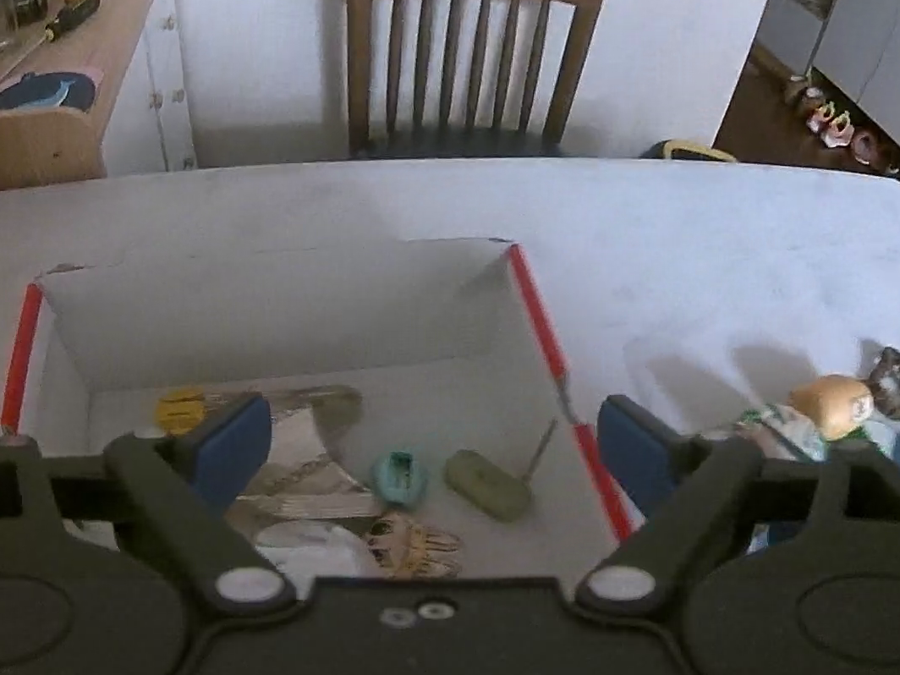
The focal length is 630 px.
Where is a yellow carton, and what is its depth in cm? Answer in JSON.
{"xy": [183, 408], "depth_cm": 33.5}
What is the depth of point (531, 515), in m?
0.34
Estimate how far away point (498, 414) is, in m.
0.39
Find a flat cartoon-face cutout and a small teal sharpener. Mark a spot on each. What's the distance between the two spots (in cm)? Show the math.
Flat cartoon-face cutout: pixel (414, 543), depth ≈ 30.0 cm
Small teal sharpener: pixel (402, 477), depth ≈ 34.2 cm
Difference across the image ≈ 2.3 cm
Depth difference = 34.2 − 30.0 = 4.2 cm
Total distance = √(difference across the image² + depth difference²) = √(2.3² + 4.2²) = 4.8 cm
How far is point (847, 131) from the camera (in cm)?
215.9
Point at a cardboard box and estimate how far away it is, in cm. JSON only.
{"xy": [275, 302], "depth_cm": 35.0}
